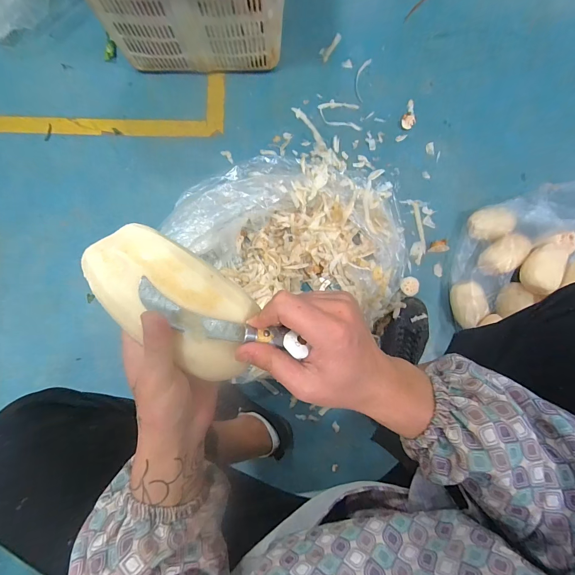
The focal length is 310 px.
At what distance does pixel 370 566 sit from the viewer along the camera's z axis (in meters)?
0.26

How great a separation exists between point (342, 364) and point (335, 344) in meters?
0.02

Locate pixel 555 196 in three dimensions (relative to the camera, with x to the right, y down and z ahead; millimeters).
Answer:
(583, -199, 682)

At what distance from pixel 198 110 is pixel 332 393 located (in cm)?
84.7

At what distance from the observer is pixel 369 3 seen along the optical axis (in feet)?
2.91

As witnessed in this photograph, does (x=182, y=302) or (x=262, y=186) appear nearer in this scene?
(x=182, y=302)

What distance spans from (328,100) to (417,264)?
1.635 feet

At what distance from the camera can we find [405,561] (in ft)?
0.86

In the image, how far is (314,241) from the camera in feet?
2.39

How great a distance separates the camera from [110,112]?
0.84m

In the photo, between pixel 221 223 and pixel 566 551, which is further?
pixel 221 223

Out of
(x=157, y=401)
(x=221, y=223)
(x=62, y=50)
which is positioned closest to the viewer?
(x=157, y=401)

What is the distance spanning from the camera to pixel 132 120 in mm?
830

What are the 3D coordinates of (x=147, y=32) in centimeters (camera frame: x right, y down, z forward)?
(-31.5, -57.6, 70.6)

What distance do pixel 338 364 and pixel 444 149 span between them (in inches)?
31.83

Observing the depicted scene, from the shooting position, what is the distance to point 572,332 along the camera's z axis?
0.37 metres

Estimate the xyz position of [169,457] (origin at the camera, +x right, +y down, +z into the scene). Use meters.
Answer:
(-0.101, 0.146, 0.267)

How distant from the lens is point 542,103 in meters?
0.89

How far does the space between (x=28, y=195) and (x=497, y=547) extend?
1050 mm

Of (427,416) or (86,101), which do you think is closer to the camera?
(427,416)

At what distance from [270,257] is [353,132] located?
406 millimetres

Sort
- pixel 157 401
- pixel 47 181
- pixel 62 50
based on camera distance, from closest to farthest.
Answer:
pixel 157 401, pixel 47 181, pixel 62 50

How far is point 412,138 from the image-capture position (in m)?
0.83
